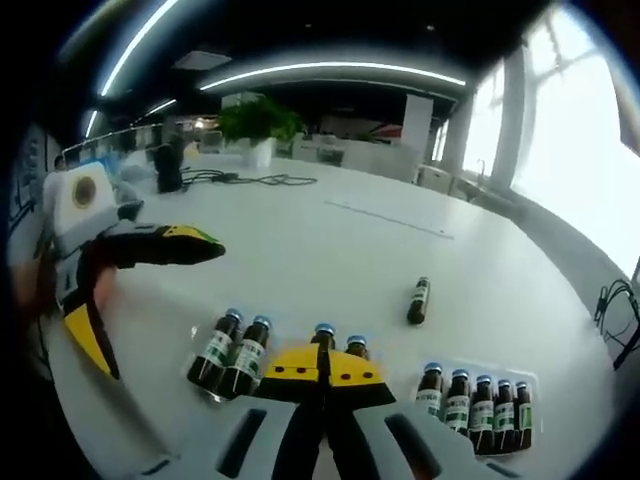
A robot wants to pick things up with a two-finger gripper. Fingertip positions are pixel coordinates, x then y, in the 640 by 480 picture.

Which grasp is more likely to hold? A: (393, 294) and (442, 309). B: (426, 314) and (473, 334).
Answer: A

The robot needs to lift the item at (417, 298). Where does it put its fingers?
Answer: [[402, 294], [435, 305]]

